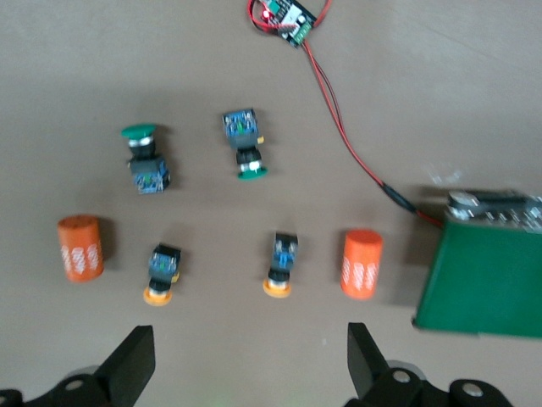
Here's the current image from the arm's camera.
distance, fingertips to the red-wired circuit board seen at (289, 18): 31 centimetres
required lateral move for the yellow buttons seen at (161, 272): Left
finger-to-long dark green conveyor belt seen at (486, 279) gap: 34 centimetres
gripper advance to level with the yellow buttons seen at (161, 272): 27 centimetres
